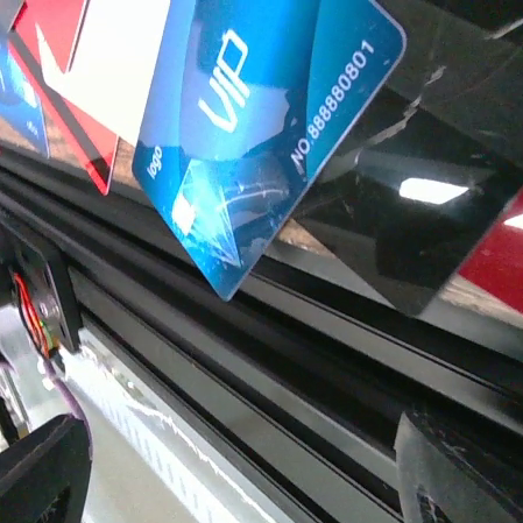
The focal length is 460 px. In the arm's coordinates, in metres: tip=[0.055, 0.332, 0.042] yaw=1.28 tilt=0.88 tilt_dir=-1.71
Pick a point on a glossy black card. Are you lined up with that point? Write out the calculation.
Glossy black card: pixel (425, 211)
Spot straight below the gripper: (358, 364)
Gap right in the picture ≈ 0.013 m
Gap up in the picture ≈ 0.048 m
Picture right, in the arm's axes = (cos(yaw), sin(yaw)) = (cos(1.28), sin(1.28)) = (0.287, 0.958)
Picture up, in the arm's axes = (-sin(yaw), cos(yaw)) = (-0.958, 0.287)
Move = gap right × picture right + gap up × picture up = 0.013 × (0.287, 0.958) + 0.048 × (-0.958, 0.287) = (-0.042, 0.026) m
New position = tip + move = (0.055, 0.332) + (-0.042, 0.026) = (0.013, 0.358) m
Distance to move = √((-0.042)² + 0.026²) = 0.049 m
Lined up (within 0.02 m)? 0.049 ≥ 0.02, so no
